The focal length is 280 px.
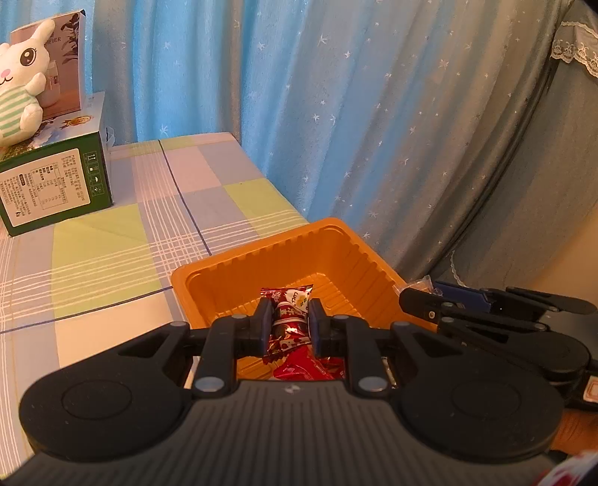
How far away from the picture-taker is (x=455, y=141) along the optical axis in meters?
0.772

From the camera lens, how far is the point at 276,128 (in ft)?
2.444

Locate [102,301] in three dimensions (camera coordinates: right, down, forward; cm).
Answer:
(-21.8, 7.5, 26.4)

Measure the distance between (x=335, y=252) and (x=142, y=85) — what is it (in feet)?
1.910

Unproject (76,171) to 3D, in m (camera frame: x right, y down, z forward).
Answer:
(-0.303, -0.093, 0.301)

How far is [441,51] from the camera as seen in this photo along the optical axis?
61.1 cm

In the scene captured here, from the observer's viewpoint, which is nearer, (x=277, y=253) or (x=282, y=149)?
(x=277, y=253)

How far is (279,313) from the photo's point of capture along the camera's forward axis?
143 millimetres

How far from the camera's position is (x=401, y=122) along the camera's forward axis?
0.793 metres

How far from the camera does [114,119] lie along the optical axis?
1.615 feet

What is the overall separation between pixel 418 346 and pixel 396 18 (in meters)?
0.810

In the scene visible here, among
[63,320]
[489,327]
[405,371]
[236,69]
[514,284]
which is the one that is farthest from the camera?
[514,284]

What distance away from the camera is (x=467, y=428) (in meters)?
0.039

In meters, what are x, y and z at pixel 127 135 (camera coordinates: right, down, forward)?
(-0.383, -0.237, 0.543)

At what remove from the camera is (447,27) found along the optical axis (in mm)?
553

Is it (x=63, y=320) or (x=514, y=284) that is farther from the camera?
(x=514, y=284)

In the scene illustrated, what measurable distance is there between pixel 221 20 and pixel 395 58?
1.574ft

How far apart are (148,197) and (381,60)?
67.5 cm

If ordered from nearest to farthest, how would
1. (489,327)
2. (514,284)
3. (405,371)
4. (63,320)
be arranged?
(405,371)
(489,327)
(63,320)
(514,284)

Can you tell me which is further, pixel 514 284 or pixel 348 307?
pixel 514 284

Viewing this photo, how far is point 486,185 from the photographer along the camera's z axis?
94.0 centimetres

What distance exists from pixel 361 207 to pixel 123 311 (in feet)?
3.027

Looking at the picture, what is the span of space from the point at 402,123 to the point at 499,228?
52.4 cm
